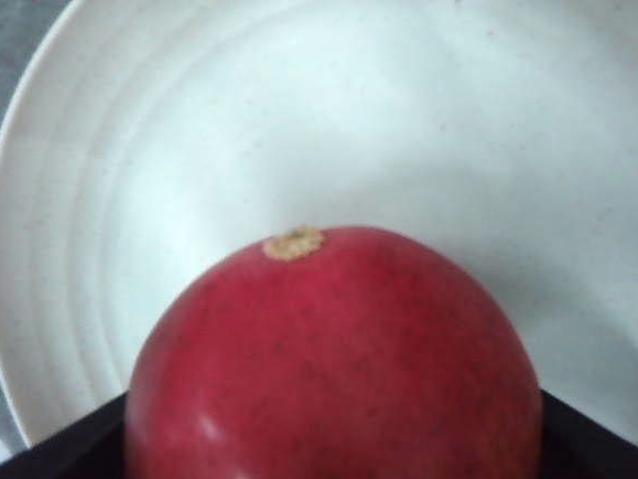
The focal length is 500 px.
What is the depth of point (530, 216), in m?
0.12
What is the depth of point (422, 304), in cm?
7.4
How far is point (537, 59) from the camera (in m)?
0.11
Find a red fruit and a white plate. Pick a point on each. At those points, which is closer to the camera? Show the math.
Red fruit: pixel (341, 385), depth ≈ 6.6 cm
White plate: pixel (180, 131), depth ≈ 13.3 cm
Compare the depths: 6.6 < 13.3
Answer: red fruit
